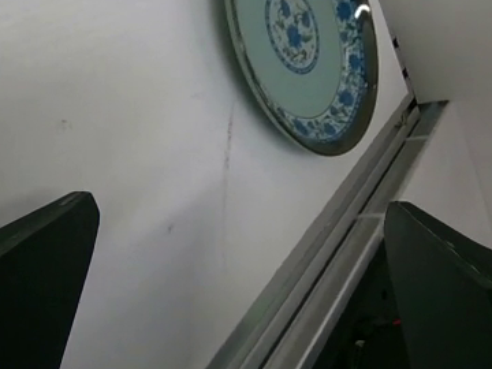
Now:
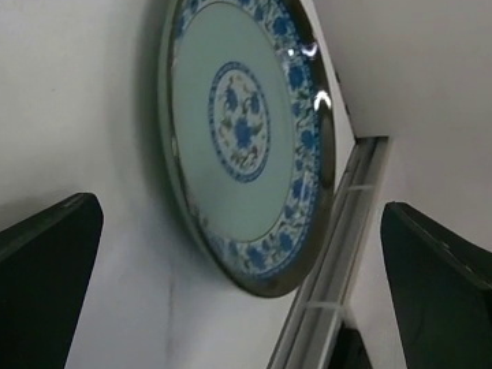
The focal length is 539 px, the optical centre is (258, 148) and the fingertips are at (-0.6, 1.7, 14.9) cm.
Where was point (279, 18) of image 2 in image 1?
out of view
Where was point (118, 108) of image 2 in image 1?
[196, 1]
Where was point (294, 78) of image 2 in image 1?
[342, 12]
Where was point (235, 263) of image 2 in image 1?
[282, 119]
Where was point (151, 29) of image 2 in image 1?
out of view
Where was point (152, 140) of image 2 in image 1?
[222, 18]
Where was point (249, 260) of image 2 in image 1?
[294, 126]
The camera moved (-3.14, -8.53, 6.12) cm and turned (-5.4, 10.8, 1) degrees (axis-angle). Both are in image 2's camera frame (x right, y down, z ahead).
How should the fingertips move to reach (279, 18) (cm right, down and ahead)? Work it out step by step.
In image 1: out of view, so can't triangulate
Depth by eye ≈ 26.6 cm
Right of the camera = (x − centre x) × depth ÷ focal length = (279 − 258) × 26.6 ÷ 539 = 1.0 cm
Down from the camera = (y − centre y) × depth ÷ focal length = (18 − 148) × 26.6 ÷ 539 = -6.4 cm
From the fingertips = (right, down, depth) − fingertips = (1.0, -6.4, 26.6) − (-0.6, 1.7, 14.9) = (1.6, -8.1, 11.7) cm
If I closed now, would that point be between the fingertips? no
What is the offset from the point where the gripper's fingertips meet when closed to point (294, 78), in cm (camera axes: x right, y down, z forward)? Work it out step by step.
In image 1: (342, 12)
Lens distortion: small
With the camera's turn undone = (342, 12) rotated by (5.4, -10.8, -1) degrees = (238, -42)
Shift in y = -42 − 78 = -120 px
Pixels from centre = -42 − 148 = -190 px
Depth = (focal length × move down − pixels from centre × move ahead) ÷ shift = (539 × (-8.53) − (-190) × 6.12) ÷ (-120) = (-4597.67 − (-1162.8)) ÷ (-120) = -3434.87 ÷ (-120) = 28.6 cm
Right of the camera = (x − centre x) × depth ÷ focal length = (294 − 258) × 28.6 ÷ 539 = 1.9 cm
Down from the camera = (y − centre y) × depth ÷ focal length = (78 − 148) × 28.6 ÷ 539 = -3.7 cm
From the fingertips = (right, down, depth) − fingertips = (1.9, -3.7, 28.6) − (-0.6, 1.7, 14.9) = (2.5, -5.4, 13.7) cm
If I closed now, would that point be between the fingertips? no
